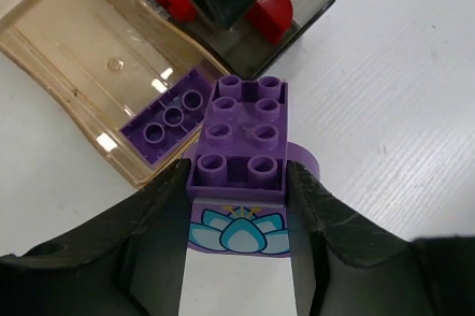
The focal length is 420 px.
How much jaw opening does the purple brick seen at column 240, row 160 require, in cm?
about 3.0 centimeters

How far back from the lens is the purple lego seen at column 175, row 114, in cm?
about 27.0 centimeters

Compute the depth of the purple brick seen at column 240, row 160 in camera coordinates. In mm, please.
about 140 millimeters

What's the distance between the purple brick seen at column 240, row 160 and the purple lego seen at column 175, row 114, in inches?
about 5.5 inches

